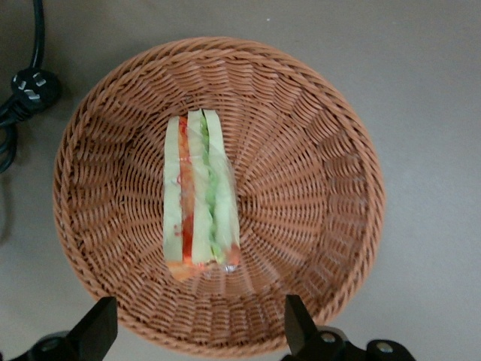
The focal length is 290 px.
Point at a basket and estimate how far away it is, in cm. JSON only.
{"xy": [316, 180], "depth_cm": 28.8}
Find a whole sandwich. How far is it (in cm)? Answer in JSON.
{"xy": [201, 195], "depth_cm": 22.9}
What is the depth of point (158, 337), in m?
0.274
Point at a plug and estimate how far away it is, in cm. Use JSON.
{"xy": [28, 85], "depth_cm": 26.4}
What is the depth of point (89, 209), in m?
0.271
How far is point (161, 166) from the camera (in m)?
0.288
